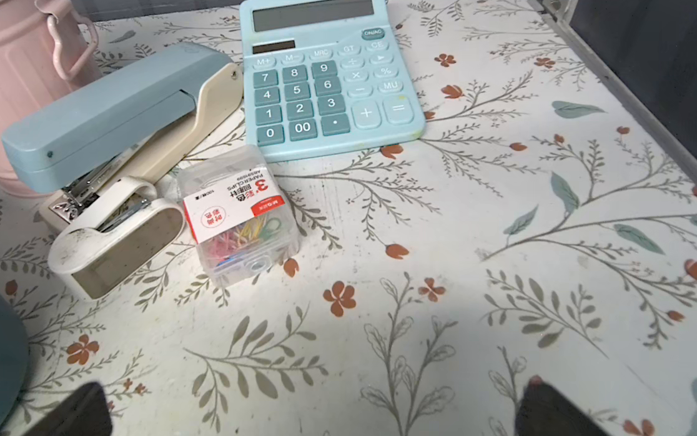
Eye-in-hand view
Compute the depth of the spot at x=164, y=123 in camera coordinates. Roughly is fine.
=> approx. 256 mm
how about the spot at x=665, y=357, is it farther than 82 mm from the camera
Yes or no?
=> yes
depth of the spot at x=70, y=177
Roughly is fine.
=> approx. 218 mm
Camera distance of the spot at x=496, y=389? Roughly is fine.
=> approx. 191 mm
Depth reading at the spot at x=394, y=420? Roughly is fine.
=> approx. 185 mm
